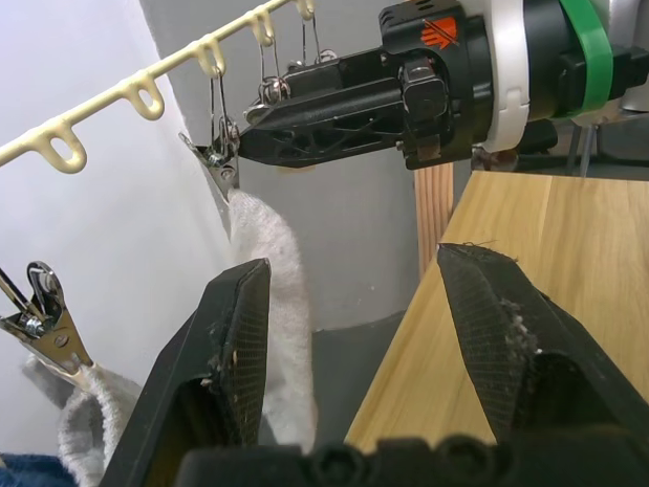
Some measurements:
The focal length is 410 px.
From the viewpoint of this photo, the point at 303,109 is 6.2 in away.
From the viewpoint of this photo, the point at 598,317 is 13.6 in away.
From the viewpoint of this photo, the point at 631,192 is 18.3 in away.
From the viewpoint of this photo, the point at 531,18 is 5.4 in away.
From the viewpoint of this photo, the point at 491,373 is 3.0 in away.
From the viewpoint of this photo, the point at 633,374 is 11.9 in away.
